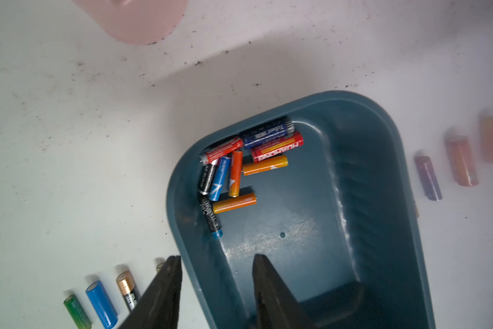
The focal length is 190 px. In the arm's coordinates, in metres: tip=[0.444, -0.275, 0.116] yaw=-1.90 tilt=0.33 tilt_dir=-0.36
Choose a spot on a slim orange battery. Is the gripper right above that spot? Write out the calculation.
Slim orange battery: at (237, 153)
Spot straight below the gripper: (218, 197)
Error right in the image: about 0.018 m
Error up in the image: about 0.040 m
Image right, in the arm's axes = (cos(yaw), sin(yaw)) = (cos(-1.90), sin(-1.90)) = (-0.323, -0.946)
Image up, in the arm's axes = (-sin(yaw), cos(yaw)) = (0.946, -0.323)
Move = error right * image right + error up * image up = 0.018 * (-0.323, -0.946) + 0.040 * (0.946, -0.323) = (0.032, -0.030) m
Goal = tip + move = (0.444, -0.275) + (0.032, -0.030) = (0.476, -0.305) m
Distance to move = sqrt(0.032^2 + (-0.030)^2) = 0.044 m
Lined up (within 0.02 m)? 0.044 >= 0.02, so no
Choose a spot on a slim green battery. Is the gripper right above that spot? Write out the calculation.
Slim green battery: at (75, 309)
Spot straight below the gripper: (218, 197)
Error right in the image: about -0.157 m
Error up in the image: about -0.122 m
Image right, in the arm's axes = (cos(yaw), sin(yaw)) = (cos(-1.90), sin(-1.90)) = (-0.323, -0.946)
Image up, in the arm's axes = (-sin(yaw), cos(yaw)) = (0.946, -0.323)
Move = error right * image right + error up * image up = -0.157 * (-0.323, -0.946) + (-0.122) * (0.946, -0.323) = (-0.065, 0.188) m
Goal = tip + move = (0.444, -0.275) + (-0.065, 0.188) = (0.379, -0.087) m
Distance to move = sqrt((-0.065)^2 + 0.188^2) = 0.199 m
Lined up (within 0.02 m)? 0.199 >= 0.02, so no
